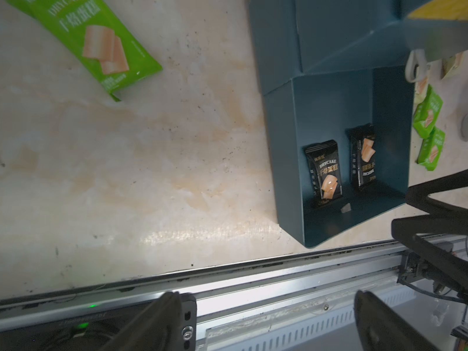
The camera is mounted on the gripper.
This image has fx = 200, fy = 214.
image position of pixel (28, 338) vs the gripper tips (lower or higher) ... lower
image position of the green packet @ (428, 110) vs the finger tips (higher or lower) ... higher
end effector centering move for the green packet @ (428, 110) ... 29.2 cm to the right and 4.1 cm up
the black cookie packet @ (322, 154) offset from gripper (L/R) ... 8.2 cm to the right
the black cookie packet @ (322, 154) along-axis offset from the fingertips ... 18.6 cm
